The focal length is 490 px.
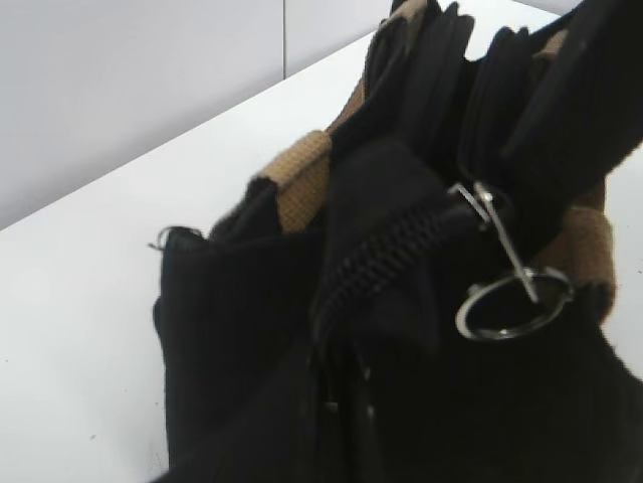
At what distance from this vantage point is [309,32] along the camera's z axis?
1.806 ft

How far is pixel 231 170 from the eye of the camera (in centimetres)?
42.3

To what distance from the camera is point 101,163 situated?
425mm

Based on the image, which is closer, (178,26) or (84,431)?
(84,431)

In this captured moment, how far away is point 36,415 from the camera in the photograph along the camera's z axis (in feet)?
0.882

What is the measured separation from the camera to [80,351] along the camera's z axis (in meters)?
0.297

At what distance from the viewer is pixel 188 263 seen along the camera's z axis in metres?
0.115

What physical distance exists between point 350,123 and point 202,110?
35.6cm

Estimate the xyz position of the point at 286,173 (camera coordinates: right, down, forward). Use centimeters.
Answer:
(-0.9, -1.4, 13.5)

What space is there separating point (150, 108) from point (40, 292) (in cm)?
18.5

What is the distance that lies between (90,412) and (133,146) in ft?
0.805

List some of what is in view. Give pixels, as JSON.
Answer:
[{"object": "zipper", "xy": [387, 253]}]

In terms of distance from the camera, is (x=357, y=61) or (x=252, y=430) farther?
(x=357, y=61)

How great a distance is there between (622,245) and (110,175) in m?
0.406

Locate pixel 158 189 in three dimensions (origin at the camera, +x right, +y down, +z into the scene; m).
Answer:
(-0.133, -0.029, 0.403)

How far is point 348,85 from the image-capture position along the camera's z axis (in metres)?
0.527

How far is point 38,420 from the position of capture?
0.875 ft
